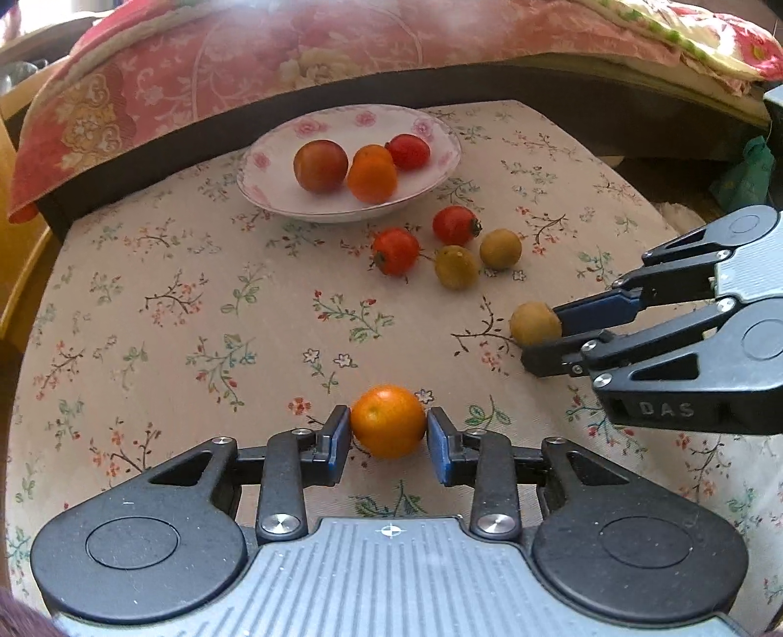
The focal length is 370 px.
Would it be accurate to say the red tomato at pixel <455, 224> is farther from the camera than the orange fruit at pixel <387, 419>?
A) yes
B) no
A
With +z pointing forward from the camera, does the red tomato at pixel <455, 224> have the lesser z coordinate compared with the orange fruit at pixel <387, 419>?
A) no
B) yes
A
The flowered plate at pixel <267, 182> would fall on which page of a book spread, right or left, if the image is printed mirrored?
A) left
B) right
B
